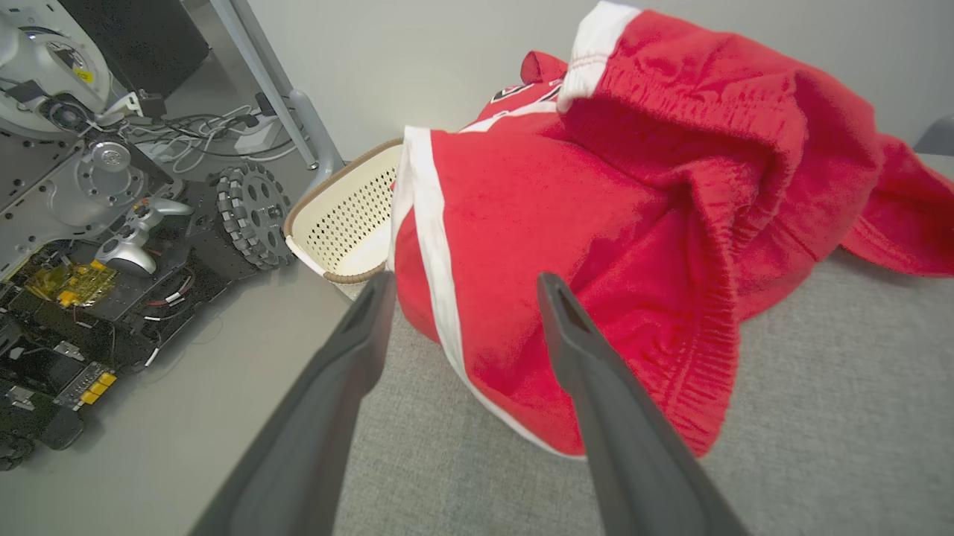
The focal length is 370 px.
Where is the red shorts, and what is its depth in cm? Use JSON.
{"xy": [558, 222], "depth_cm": 14.4}
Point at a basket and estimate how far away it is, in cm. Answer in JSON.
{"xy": [336, 222], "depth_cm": 68.5}
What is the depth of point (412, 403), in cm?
17.8
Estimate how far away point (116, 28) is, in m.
1.247
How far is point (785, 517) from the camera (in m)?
0.118
